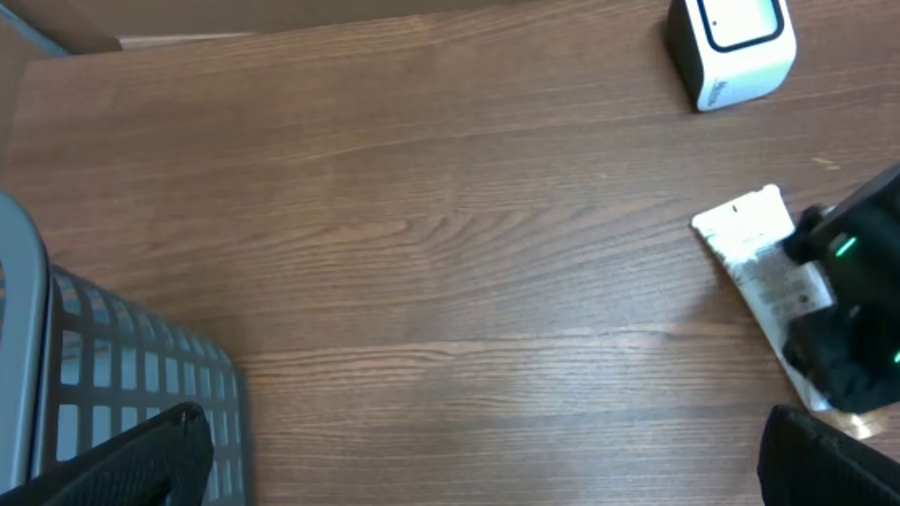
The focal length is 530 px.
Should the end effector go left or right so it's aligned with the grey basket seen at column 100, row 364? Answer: With respect to the fingers, the grey basket seen at column 100, row 364 is located on the left.
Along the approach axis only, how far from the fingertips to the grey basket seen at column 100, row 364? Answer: Along the gripper's pointing direction, the grey basket seen at column 100, row 364 lies ahead of the fingertips by 0.158 m.
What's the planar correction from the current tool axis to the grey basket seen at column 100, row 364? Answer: In gripper coordinates, pointing the fingers straight at the grey basket seen at column 100, row 364 calls for a shift of 0.209 m to the left and 0.112 m down.
